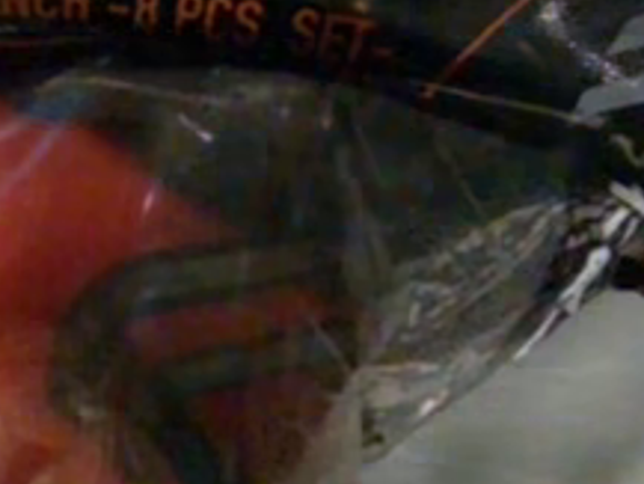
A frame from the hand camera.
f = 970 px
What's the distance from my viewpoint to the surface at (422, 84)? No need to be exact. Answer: The surface at (422, 84) sits about 10 centimetres away.
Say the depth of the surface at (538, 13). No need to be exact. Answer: 10 centimetres or so.
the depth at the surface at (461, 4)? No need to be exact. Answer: Close to 10 centimetres.
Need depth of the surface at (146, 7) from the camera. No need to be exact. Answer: It's 9 centimetres away.
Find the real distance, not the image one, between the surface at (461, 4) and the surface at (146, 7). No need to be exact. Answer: Roughly 3 centimetres.
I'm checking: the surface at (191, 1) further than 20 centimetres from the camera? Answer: Nope
